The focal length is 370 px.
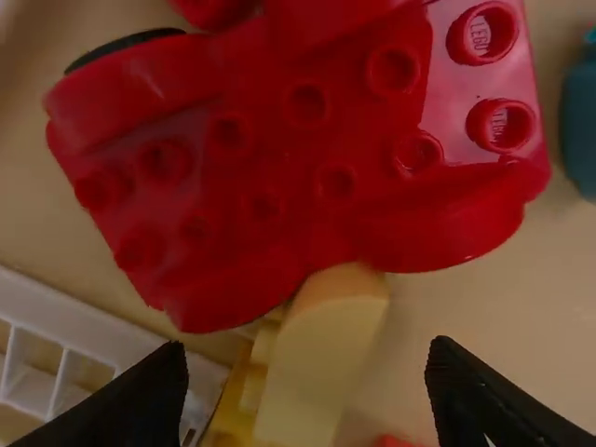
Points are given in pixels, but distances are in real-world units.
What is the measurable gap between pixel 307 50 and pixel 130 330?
98mm

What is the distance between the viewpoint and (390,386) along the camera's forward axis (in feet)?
0.410

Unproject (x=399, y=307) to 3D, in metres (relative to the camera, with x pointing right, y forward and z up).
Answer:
(0.029, 0.112, -0.025)

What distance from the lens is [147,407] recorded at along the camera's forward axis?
0.073 metres

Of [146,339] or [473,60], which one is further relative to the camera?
[146,339]

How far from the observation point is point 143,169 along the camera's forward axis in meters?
0.080

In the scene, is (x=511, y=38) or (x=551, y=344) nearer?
(x=511, y=38)

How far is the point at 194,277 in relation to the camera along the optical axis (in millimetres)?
84

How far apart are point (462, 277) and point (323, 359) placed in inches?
2.02

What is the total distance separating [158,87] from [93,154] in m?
0.024

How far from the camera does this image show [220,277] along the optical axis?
0.270 ft

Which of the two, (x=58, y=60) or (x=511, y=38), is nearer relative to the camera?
(x=511, y=38)

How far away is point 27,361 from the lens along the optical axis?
0.424 ft

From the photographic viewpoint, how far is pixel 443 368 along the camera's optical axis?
8.4 cm

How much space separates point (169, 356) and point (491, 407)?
6.7 cm

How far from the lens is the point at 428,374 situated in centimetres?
9.5

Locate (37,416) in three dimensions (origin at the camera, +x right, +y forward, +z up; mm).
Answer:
(-94, 127, -67)
